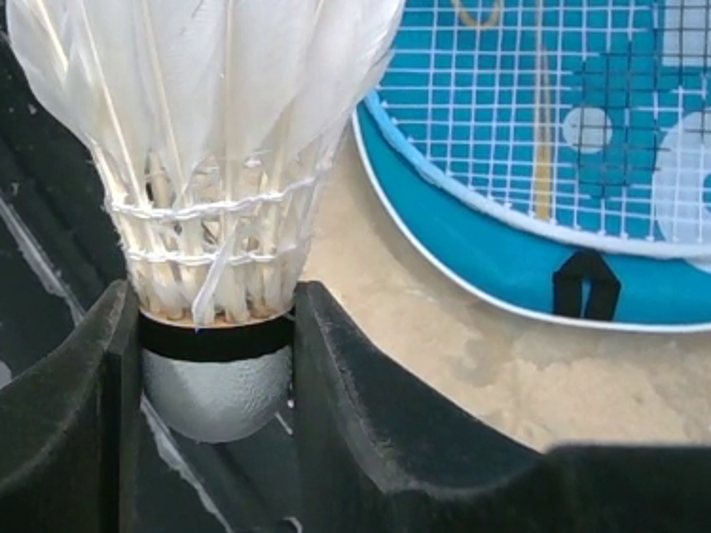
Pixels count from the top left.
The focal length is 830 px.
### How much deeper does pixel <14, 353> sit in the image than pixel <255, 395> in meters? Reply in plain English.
With pixel <255, 395> set to zero depth, pixel <14, 353> sits at 0.265 meters.

